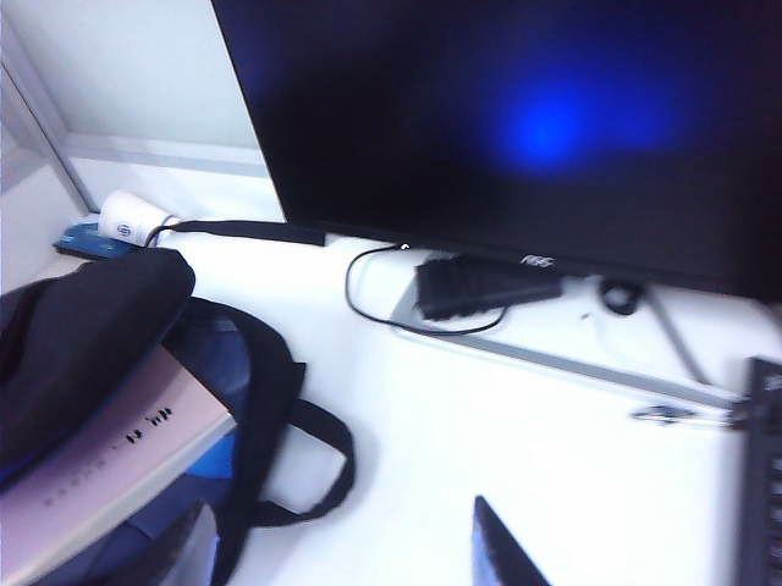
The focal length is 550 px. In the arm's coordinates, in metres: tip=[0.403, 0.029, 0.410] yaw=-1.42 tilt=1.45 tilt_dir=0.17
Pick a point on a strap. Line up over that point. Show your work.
Strap: pixel (310, 418)
Spot straight below the gripper: below the image
Error right in the image ≈ -0.112 m
Error up in the image ≈ 0.257 m
Image right, in the arm's axes = (cos(yaw), sin(yaw)) = (cos(-1.42), sin(-1.42)) = (0.150, -0.989)
Image up, in the arm's axes = (-sin(yaw), cos(yaw)) = (0.989, 0.150)
Move = error right × image right + error up × image up = -0.112 × (0.150, -0.989) + 0.257 × (0.989, 0.150) = (0.237, 0.149) m
New position = tip + move = (0.403, 0.029) + (0.237, 0.149) = (0.640, 0.178) m
Length of the move = √(0.237² + 0.149²) = 0.280 m
Lined up before the move (within 0.02 m)? 0.280 ≥ 0.02, so no
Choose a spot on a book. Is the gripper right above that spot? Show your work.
Book: pixel (161, 421)
Spot straight below the gripper: below the image
Error right in the image ≈ -0.236 m
Error up in the image ≈ 0.249 m
Image right, in the arm's axes = (cos(yaw), sin(yaw)) = (cos(-1.42), sin(-1.42)) = (0.150, -0.989)
Image up, in the arm's axes = (-sin(yaw), cos(yaw)) = (0.989, 0.150)
Move = error right × image right + error up × image up = -0.236 × (0.150, -0.989) + 0.249 × (0.989, 0.150) = (0.211, 0.271) m
New position = tip + move = (0.403, 0.029) + (0.211, 0.271) = (0.614, 0.300) m
Length of the move = √(0.211² + 0.271²) = 0.343 m
Lined up (within 0.02 m)? 0.343 ≥ 0.02, so no
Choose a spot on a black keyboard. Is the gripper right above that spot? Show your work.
Black keyboard: pixel (759, 568)
Spot straight below the gripper: below the image
Error right in the image ≈ 0.201 m
Error up in the image ≈ 0.122 m
Image right, in the arm's axes = (cos(yaw), sin(yaw)) = (cos(-1.42), sin(-1.42)) = (0.150, -0.989)
Image up, in the arm's axes = (-sin(yaw), cos(yaw)) = (0.989, 0.150)
Move = error right × image right + error up × image up = 0.201 × (0.150, -0.989) + 0.122 × (0.989, 0.150) = (0.151, -0.180) m
New position = tip + move = (0.403, 0.029) + (0.151, -0.180) = (0.554, -0.151) m
Length of the move = √(0.151² + (-0.180)²) = 0.235 m
Lined up (within 0.02 m)? 0.235 ≥ 0.02, so no
